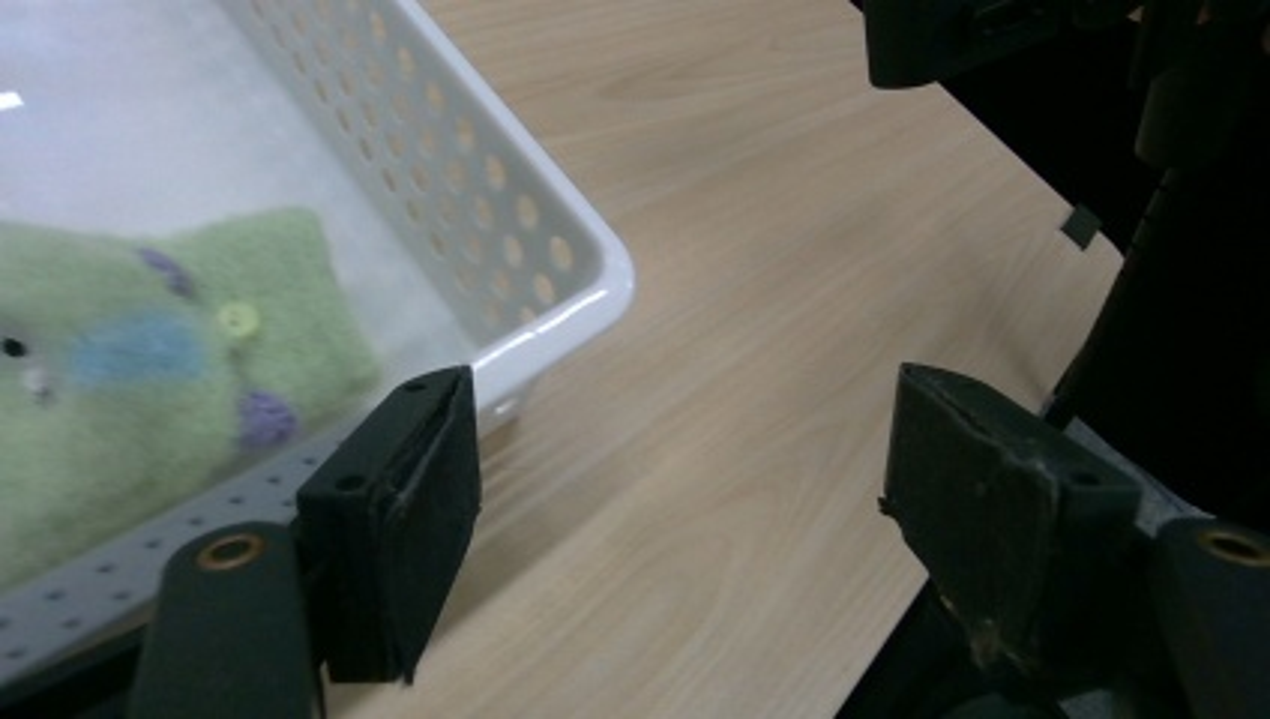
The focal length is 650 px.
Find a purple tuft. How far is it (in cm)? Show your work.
Location: (268, 417)
Edge pixels: (269, 396), (269, 444)
Span in pixels = 444 − 396 = 48 px
Real span ≈ 1.2 cm
Depth = focal length × real span / span in pixels = 650 × 1.2 / 48 = 16.2 cm
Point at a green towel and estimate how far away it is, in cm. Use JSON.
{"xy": [187, 352], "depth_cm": 14.8}
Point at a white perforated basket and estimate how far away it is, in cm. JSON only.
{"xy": [196, 112], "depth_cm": 23.2}
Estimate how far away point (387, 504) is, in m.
0.067
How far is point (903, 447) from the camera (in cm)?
9.2
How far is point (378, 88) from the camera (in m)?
0.201
